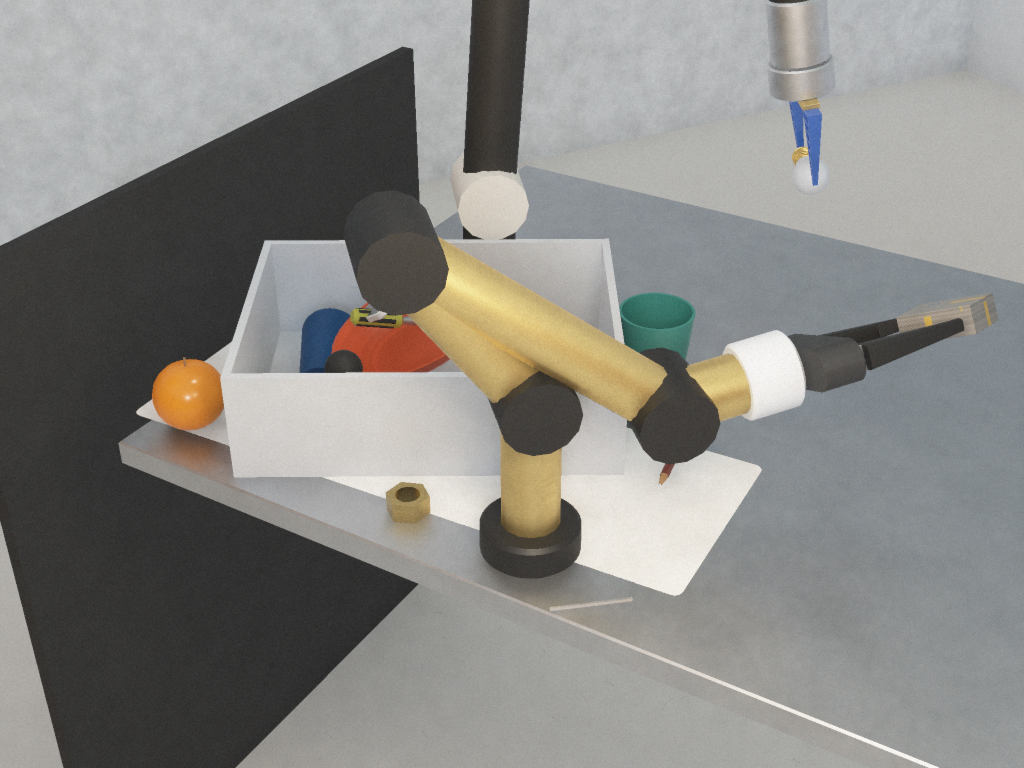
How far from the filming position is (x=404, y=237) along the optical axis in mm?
1064

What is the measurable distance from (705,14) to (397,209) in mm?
3482

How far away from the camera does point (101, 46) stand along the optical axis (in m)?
3.52

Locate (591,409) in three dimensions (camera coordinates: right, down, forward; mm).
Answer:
(79, 25, 1367)

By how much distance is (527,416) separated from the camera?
1.18 metres

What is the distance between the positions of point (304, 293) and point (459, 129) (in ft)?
8.51

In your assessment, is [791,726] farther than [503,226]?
No

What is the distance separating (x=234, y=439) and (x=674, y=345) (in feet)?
1.53

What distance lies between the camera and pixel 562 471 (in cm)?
140.8

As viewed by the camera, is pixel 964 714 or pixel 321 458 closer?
pixel 964 714

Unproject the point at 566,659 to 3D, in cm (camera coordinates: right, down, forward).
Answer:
(9.7, 48.8, 243.8)

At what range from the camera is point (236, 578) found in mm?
2085

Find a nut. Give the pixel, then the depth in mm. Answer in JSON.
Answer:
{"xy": [408, 502], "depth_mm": 1339}

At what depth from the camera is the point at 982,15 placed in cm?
485.8

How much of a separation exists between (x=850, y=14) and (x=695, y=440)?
3.78m

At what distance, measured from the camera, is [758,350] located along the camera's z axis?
122.0 centimetres

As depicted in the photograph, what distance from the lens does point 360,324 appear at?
4.793 ft

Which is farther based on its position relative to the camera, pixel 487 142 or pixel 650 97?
pixel 650 97
